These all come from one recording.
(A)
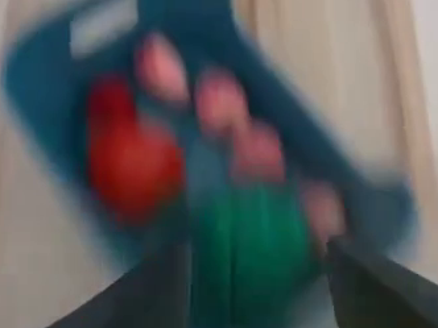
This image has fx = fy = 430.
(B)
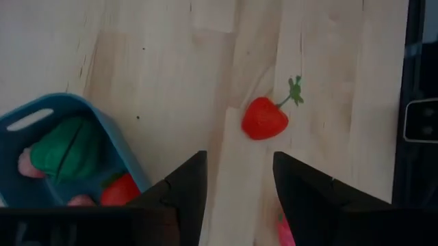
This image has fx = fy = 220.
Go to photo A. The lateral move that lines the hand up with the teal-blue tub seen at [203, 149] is 0.8 in left.
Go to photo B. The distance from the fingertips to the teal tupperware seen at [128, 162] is 4.0 in.
